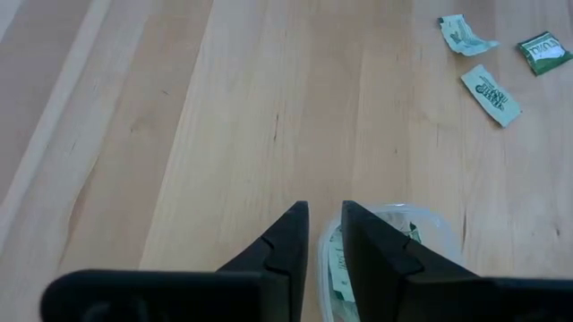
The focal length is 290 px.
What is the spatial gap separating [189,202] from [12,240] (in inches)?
4.17

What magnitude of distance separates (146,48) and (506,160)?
321mm

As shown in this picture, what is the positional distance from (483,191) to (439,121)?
0.070 m

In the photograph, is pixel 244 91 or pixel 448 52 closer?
pixel 244 91

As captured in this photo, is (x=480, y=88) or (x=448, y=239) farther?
(x=480, y=88)

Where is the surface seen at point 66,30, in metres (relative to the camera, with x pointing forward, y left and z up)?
(0.223, 0.173, 0.104)

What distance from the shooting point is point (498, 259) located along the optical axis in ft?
0.746

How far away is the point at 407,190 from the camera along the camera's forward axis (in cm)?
23.2

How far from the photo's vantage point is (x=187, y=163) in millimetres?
209

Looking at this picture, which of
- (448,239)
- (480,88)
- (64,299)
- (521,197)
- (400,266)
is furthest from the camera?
(480,88)

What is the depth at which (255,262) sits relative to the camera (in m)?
0.062

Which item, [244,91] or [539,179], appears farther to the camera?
[539,179]

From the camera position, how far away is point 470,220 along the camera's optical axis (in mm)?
233

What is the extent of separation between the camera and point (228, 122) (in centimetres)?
22.3

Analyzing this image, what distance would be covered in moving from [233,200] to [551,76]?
339mm

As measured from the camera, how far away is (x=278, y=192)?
0.702 feet

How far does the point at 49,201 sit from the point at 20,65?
0.107 metres

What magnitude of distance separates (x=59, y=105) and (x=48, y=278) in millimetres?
117

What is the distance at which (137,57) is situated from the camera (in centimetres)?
22.6

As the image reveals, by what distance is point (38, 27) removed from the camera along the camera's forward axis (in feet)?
0.723

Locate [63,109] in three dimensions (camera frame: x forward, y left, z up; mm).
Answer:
(205, 162, 39)

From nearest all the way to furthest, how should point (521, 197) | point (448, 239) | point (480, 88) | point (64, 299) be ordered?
point (64, 299) → point (448, 239) → point (521, 197) → point (480, 88)

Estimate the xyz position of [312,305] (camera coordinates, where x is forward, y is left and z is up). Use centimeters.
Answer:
(19.6, -1.6, -9.6)
